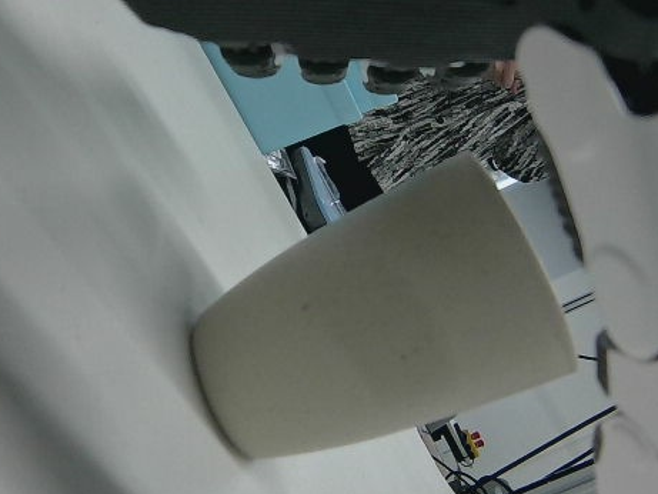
Input: what is distance of point [358, 400] to the camera
Reply in plain English.
Output: The distance between the camera and point [358, 400] comes out to 190 millimeters.
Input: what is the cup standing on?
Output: a white surface
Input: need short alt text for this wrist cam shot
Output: Beige cup close up beside robot gripper
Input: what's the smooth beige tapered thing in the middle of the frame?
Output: a cup
